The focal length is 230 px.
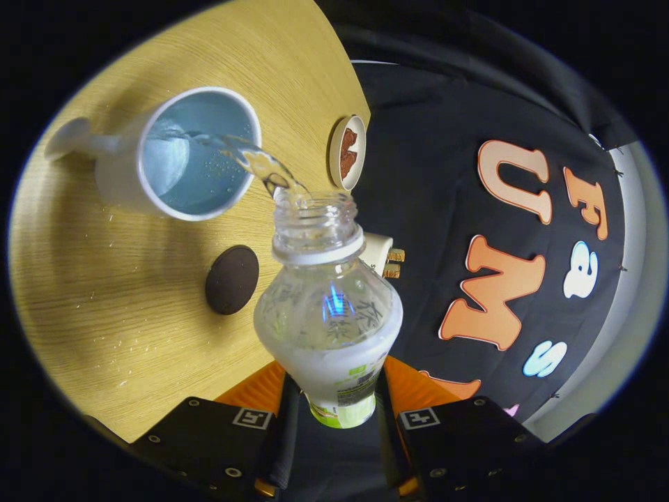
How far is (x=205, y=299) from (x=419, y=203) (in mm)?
636

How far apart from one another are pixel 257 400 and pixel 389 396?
6.4 cm

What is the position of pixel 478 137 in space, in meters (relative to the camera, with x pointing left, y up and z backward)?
(-0.513, 0.481, -0.604)

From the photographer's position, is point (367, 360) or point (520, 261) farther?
point (520, 261)

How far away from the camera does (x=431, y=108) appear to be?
654mm

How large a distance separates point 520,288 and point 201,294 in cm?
82.9

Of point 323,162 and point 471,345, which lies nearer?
point 323,162

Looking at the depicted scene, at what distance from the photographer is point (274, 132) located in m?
0.297

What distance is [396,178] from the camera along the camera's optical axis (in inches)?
26.95

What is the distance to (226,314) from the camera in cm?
31.1

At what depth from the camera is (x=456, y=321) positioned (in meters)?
0.604

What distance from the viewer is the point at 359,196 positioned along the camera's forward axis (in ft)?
2.346

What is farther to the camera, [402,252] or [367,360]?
[402,252]

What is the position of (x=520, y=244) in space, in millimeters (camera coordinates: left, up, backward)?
(-595, 33, -557)

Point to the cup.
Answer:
(194,156)

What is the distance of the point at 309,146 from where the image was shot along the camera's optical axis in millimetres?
394

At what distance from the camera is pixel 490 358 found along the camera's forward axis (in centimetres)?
55.8

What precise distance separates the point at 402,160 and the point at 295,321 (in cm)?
74.8

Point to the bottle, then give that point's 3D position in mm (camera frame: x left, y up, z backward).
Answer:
(329, 314), at (2, -26, -78)
